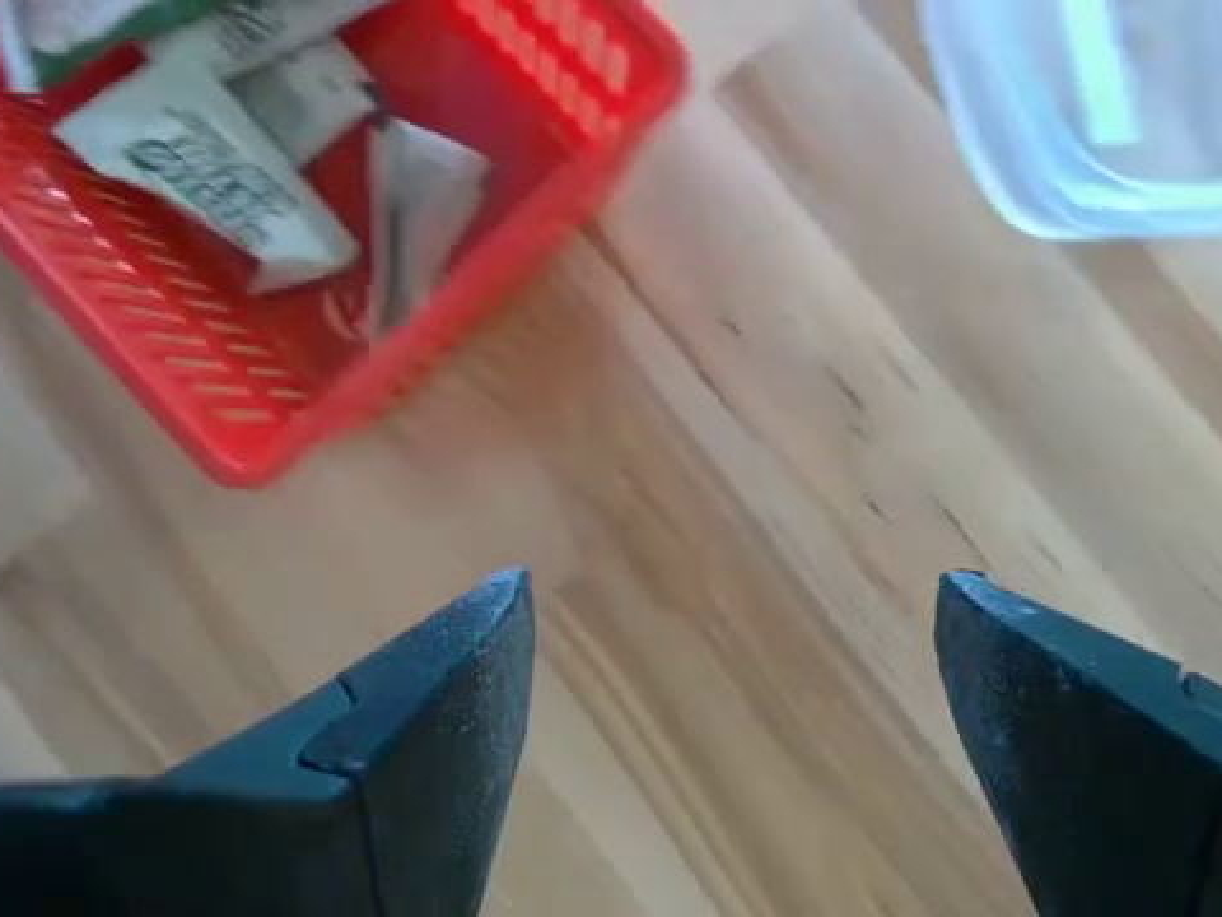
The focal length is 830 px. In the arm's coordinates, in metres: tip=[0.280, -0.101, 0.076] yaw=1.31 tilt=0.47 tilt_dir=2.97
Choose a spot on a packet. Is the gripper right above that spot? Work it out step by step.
Packet: at (164, 131)
Going straight down, the gripper lands at: (723, 578)
Gap right in the image ≈ -0.126 m
Gap up in the image ≈ 0.101 m
Image right, in the arm's axes = (cos(yaw), sin(yaw)) = (cos(1.31), sin(1.31)) = (0.258, 0.966)
Image up, in the arm's axes = (-sin(yaw), cos(yaw)) = (-0.966, 0.258)
Move = gap right * image right + gap up * image up = -0.126 * (0.258, 0.966) + 0.101 * (-0.966, 0.258) = (-0.130, -0.096) m
Goal = tip + move = (0.280, -0.101) + (-0.130, -0.096) = (0.150, -0.197) m
Distance to move = sqrt((-0.130)^2 + (-0.096)^2) = 0.162 m
Lined up (within 0.02 m)? 0.162 >= 0.02, so no
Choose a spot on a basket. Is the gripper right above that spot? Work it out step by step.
Basket: at (538, 77)
Going straight down, the gripper lands at: (723, 578)
Gap right in the image ≈ -0.044 m
Gap up in the image ≈ 0.118 m
Image right, in the arm's axes = (cos(yaw), sin(yaw)) = (cos(1.31), sin(1.31)) = (0.258, 0.966)
Image up, in the arm's axes = (-sin(yaw), cos(yaw)) = (-0.966, 0.258)
Move = gap right * image right + gap up * image up = -0.044 * (0.258, 0.966) + 0.118 * (-0.966, 0.258) = (-0.125, -0.012) m
Goal = tip + move = (0.280, -0.101) + (-0.125, -0.012) = (0.155, -0.113) m
Distance to move = sqrt((-0.125)^2 + (-0.012)^2) = 0.126 m
Lined up (within 0.02 m)? 0.126 >= 0.02, so no
